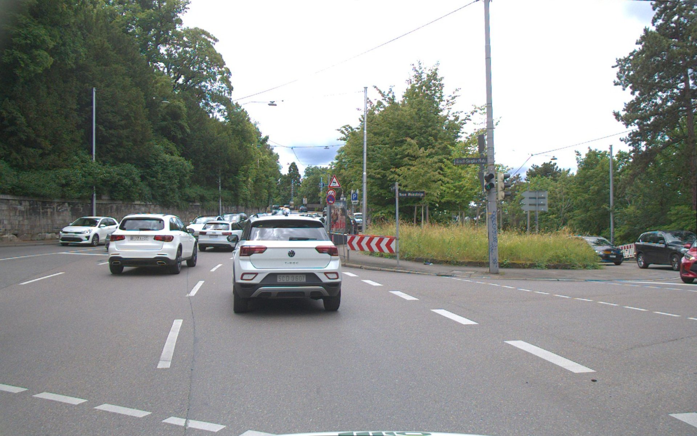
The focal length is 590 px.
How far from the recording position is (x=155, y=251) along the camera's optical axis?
15.3m

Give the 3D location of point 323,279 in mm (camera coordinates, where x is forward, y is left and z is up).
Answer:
(8775, 450, -927)

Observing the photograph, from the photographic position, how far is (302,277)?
872 cm

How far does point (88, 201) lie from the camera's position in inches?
1407

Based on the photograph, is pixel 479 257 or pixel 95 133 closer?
pixel 479 257

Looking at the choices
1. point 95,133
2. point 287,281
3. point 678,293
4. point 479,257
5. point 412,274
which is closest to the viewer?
point 287,281

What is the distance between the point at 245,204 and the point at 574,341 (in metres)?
69.6

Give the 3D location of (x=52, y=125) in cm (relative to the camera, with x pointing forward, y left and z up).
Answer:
(3281, 1687, 475)

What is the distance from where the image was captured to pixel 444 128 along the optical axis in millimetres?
40332

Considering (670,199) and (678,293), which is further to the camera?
(670,199)

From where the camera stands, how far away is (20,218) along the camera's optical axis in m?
29.9

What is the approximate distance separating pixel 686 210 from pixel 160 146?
123 ft

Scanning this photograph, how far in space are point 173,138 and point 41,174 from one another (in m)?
27.5

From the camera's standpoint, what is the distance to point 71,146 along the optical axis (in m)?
34.6

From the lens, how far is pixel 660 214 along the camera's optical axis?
4190 cm

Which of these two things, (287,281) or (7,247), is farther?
(7,247)

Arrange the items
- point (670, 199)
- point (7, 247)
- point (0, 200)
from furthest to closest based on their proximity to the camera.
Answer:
point (670, 199), point (0, 200), point (7, 247)

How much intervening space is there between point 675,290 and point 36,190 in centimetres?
2937

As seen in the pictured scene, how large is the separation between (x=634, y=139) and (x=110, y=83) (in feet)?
118

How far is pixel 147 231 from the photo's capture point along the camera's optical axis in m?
15.3

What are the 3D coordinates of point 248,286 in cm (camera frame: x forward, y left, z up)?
(860, 156, -100)

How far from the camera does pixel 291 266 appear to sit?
28.7ft

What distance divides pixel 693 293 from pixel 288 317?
9.38m
